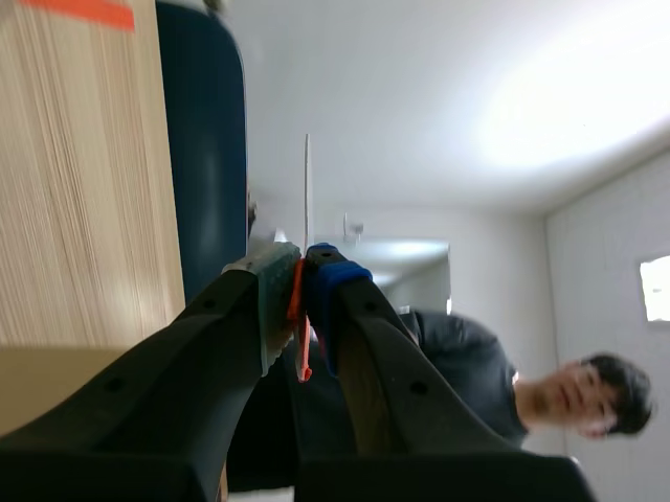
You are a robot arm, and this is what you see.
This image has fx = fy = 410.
Q1. Range to point (498, 161) in centimetres? No need to be exact.
A1. 212

Q2. please estimate depth for point (597, 128)
(Unit: centimetres) No need to be exact.
A2. 176

Q3. What distance separates point (606, 120) from the camera in centimetres? No need to be exact.
A3. 171

Q4. Need depth of point (414, 166) from the camera. (Unit: centimetres) No need to be exact.
A4. 221

Q5. Length of the straight line joining point (622, 455) and point (414, 166) in centimetres? No need to be exact.
A5. 188

